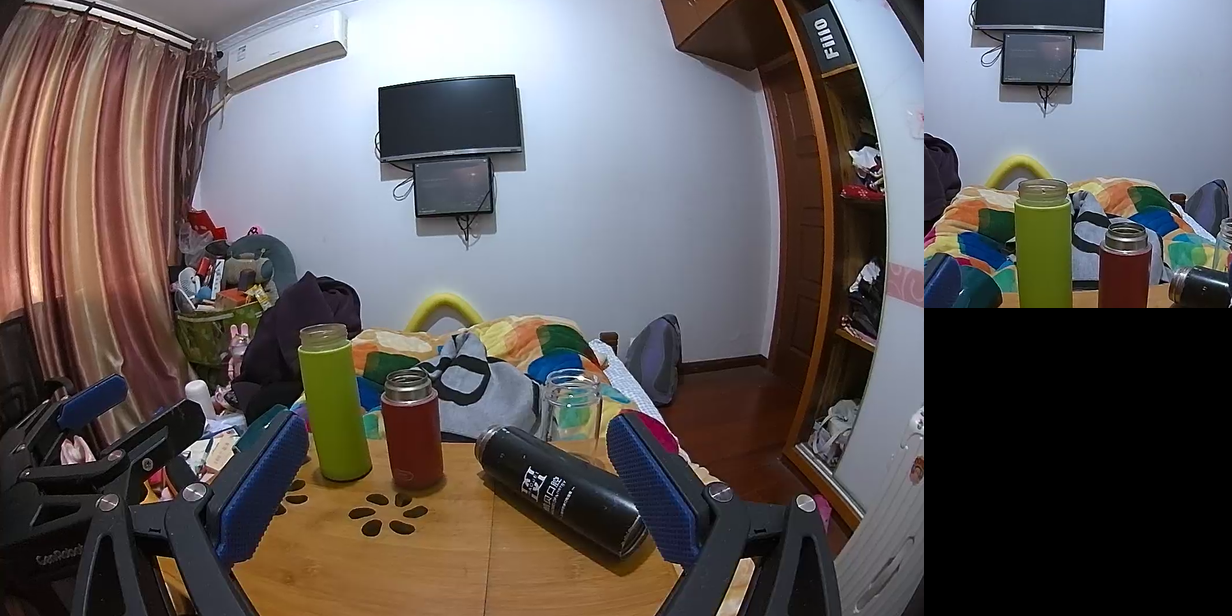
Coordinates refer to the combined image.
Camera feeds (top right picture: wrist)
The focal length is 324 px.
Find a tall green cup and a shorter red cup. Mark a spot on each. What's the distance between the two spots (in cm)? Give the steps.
Tall green cup: pixel (1044, 258), depth ≈ 32.8 cm
Shorter red cup: pixel (1125, 276), depth ≈ 34.3 cm
Gap in the image plane ≈ 9.2 cm
Depth gap = 34.3 − 32.8 = 1.5 cm
Straight-line distance = √(gap in the image plane² + depth gap²) = √(9.2² + 1.5²) = 9.3 cm
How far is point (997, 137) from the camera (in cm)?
181.5
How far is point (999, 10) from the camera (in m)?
1.612
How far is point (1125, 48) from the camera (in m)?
1.848
